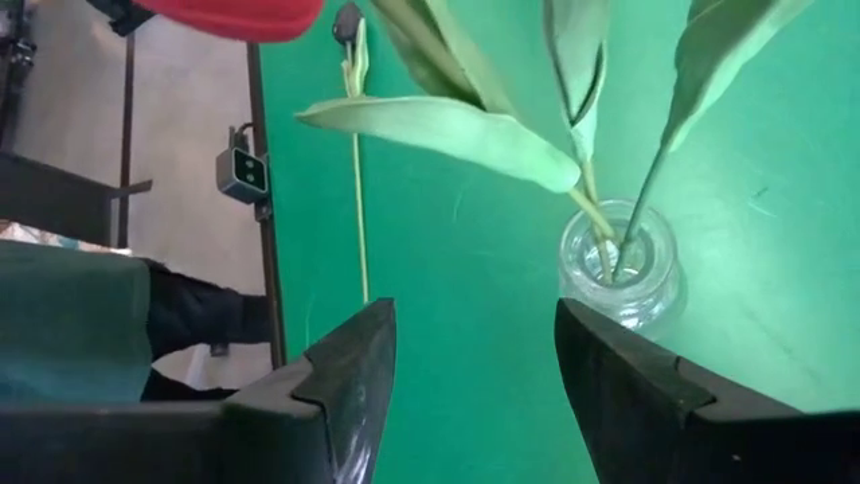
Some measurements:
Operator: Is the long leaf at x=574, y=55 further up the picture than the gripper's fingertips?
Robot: Yes
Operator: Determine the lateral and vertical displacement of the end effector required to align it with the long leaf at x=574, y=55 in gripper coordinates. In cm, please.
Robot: Right: 2.8 cm and up: 6.3 cm
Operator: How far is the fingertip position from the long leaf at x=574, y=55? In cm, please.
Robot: Around 7.7 cm
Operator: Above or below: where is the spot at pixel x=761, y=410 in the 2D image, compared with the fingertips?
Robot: Below
